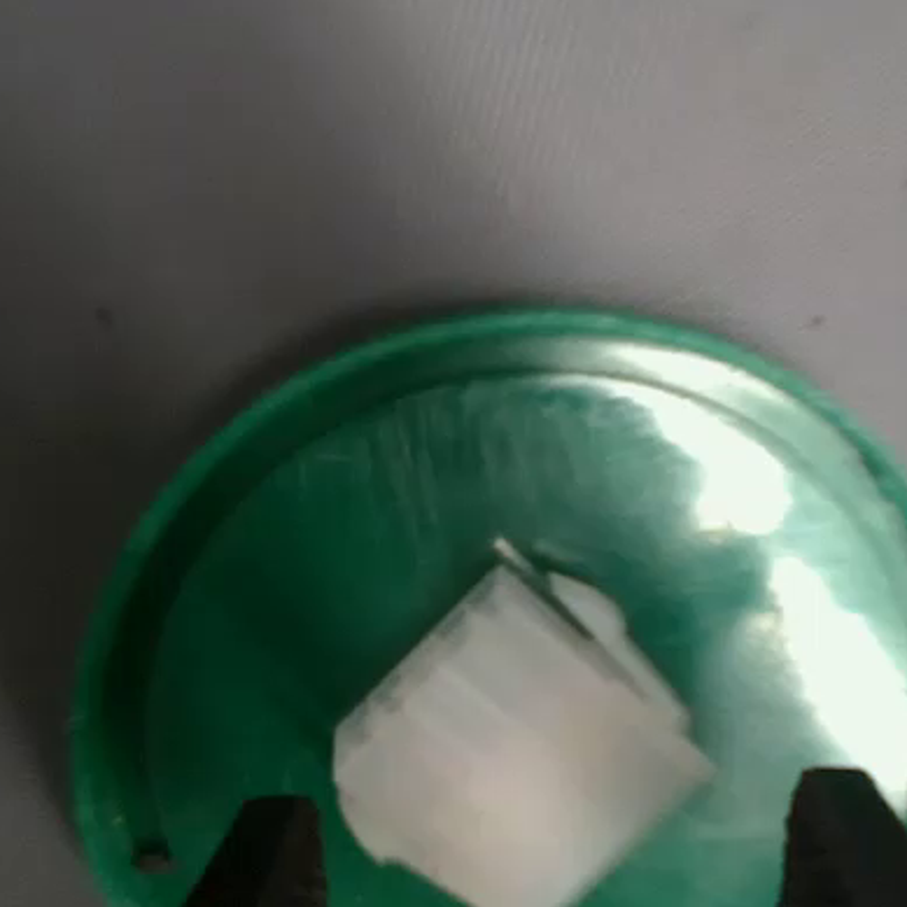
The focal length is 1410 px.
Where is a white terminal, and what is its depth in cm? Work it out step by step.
Location: (523, 784)
Opposite edges: (420, 875), (626, 634)
Apparent size = √((626 − 420)² + (875 − 634)²) = 317 px
Real size ≈ 3.2 cm
Distance = focal length × real size ÷ apparent size = 1410 × 3.2 ÷ 317 = 14.2 cm
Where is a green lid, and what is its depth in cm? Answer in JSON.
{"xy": [206, 570], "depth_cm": 13.3}
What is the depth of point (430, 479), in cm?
13.3
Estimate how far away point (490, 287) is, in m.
0.13
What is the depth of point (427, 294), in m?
0.13
